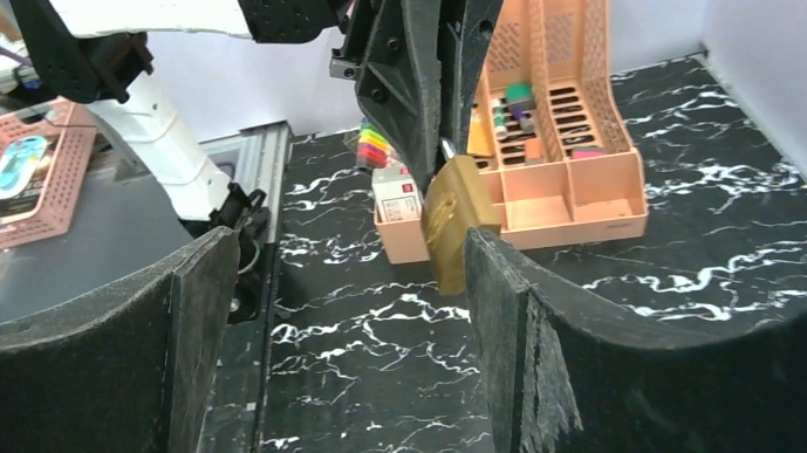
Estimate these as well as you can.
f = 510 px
gripper to the brass padlock at <459, 207>: go left or go right?
Answer: right
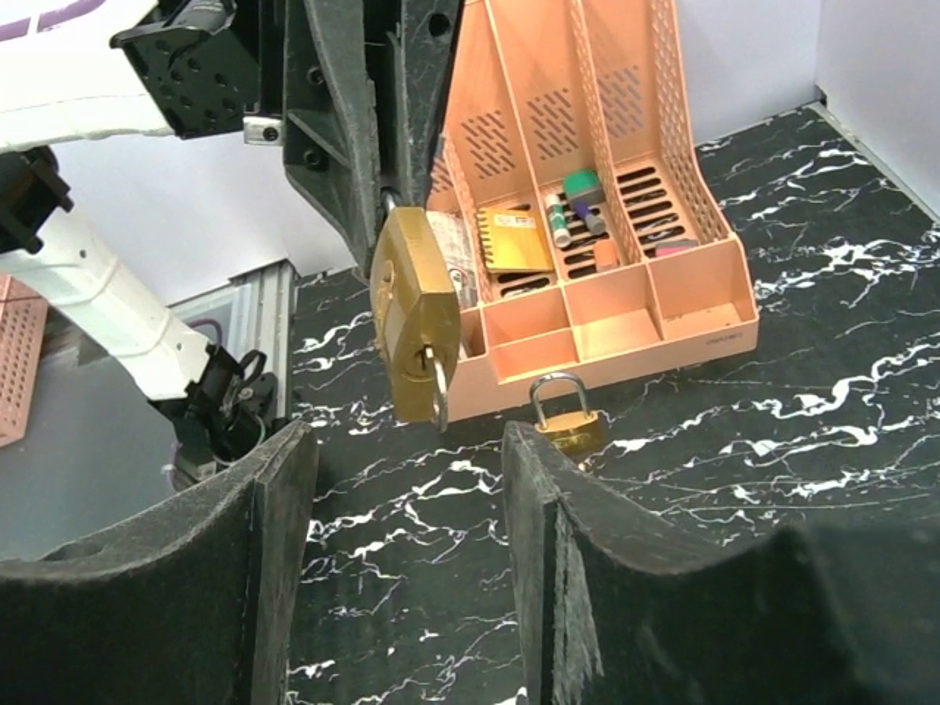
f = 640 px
gripper to the padlock at <575, 429>: go left or go right?
Answer: right
